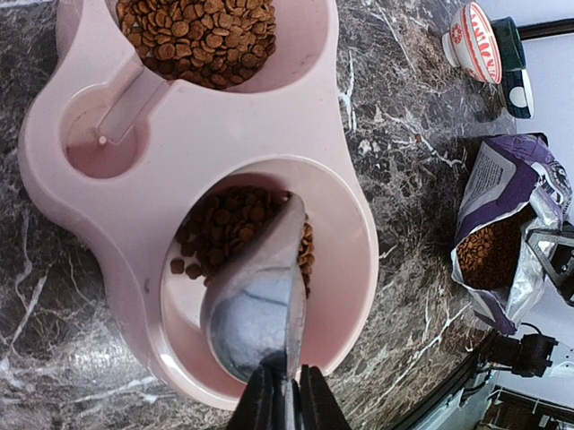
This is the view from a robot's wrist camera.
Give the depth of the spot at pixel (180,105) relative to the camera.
4.2 inches
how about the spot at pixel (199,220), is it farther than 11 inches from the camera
nope
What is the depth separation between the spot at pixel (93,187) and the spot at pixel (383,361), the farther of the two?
7.5 inches
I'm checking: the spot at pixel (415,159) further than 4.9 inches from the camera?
yep
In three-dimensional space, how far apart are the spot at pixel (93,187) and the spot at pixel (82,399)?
5.1 inches
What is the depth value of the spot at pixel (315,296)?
7.3 inches
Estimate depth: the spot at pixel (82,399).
5.1 inches
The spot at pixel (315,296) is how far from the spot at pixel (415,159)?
7.3 inches
